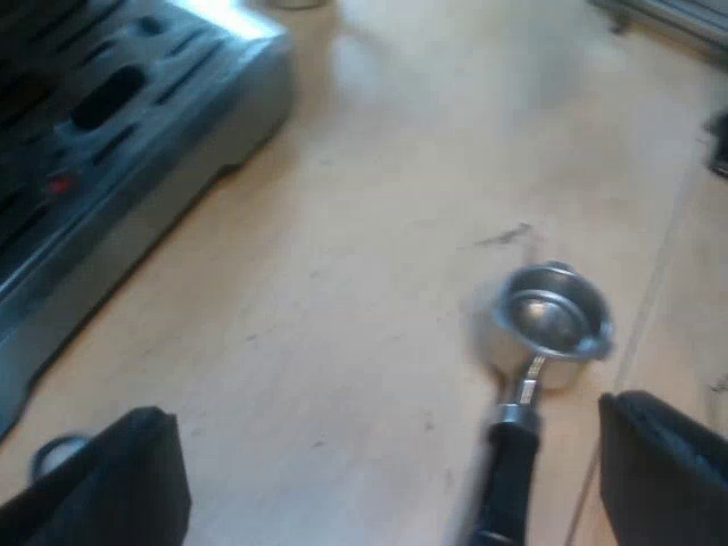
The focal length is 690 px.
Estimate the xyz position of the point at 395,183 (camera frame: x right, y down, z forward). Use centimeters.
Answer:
(1.4, -6.7, 43.1)

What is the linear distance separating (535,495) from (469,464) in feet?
0.113

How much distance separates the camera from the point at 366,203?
0.418m

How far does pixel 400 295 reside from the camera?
38.6 centimetres

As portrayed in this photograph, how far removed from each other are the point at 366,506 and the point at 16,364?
163 mm

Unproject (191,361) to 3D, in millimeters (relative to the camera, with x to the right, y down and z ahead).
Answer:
(-90, 35, 341)

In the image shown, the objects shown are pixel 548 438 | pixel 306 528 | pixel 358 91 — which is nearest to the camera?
pixel 306 528

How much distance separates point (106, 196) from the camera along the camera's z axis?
12.38 inches

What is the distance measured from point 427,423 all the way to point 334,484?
56 mm

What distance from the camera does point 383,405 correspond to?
34.7 centimetres

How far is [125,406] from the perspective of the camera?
1.060ft

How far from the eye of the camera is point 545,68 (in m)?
0.522

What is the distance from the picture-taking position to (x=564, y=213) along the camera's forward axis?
1.455 feet

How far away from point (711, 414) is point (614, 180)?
0.556 feet

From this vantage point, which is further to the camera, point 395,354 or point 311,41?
point 311,41

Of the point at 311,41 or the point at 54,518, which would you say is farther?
the point at 311,41

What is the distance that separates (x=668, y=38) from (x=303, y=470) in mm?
472

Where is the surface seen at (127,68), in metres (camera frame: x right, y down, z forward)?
(-0.127, -0.115, 0.360)

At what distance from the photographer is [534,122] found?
0.487 metres

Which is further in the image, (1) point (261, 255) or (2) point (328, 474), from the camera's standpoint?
(1) point (261, 255)

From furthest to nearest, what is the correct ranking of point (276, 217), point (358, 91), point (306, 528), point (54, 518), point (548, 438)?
point (358, 91) > point (276, 217) > point (548, 438) > point (306, 528) > point (54, 518)

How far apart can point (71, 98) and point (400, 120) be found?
208mm

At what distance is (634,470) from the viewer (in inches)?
3.87
